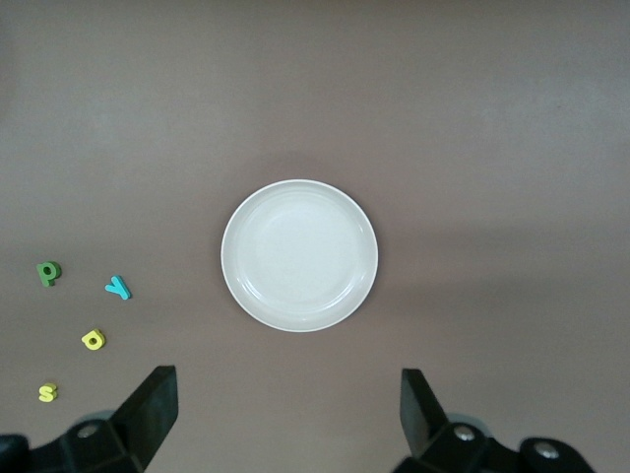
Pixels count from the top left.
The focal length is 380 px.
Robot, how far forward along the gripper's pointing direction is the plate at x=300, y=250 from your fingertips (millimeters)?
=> It's 339 mm.
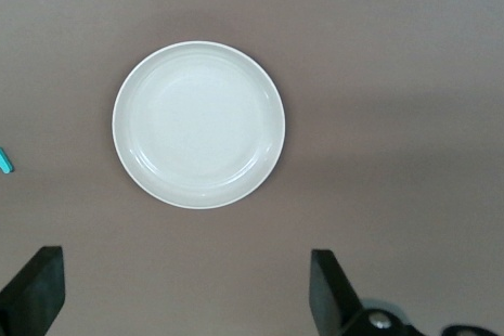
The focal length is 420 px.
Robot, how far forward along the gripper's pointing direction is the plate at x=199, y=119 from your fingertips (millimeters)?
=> It's 339 mm.
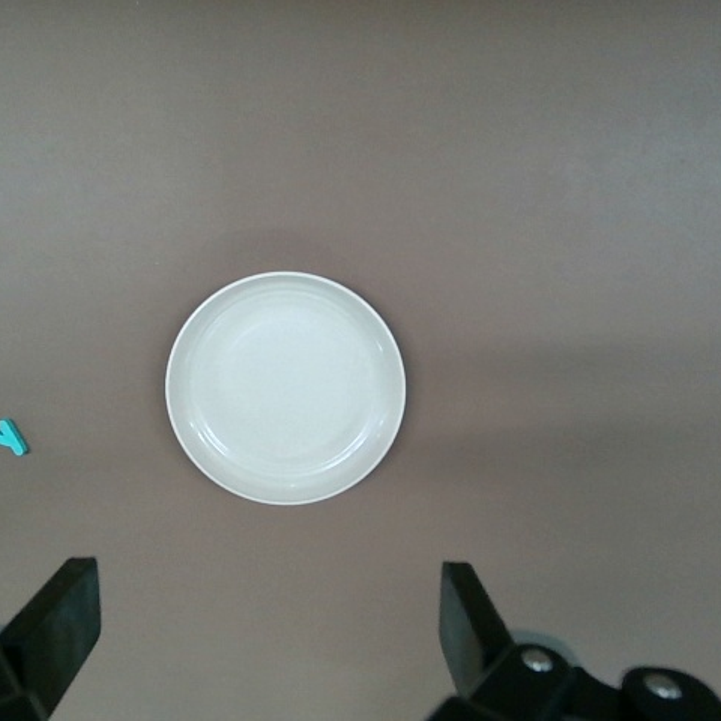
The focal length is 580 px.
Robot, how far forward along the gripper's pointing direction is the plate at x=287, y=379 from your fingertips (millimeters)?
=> It's 338 mm.
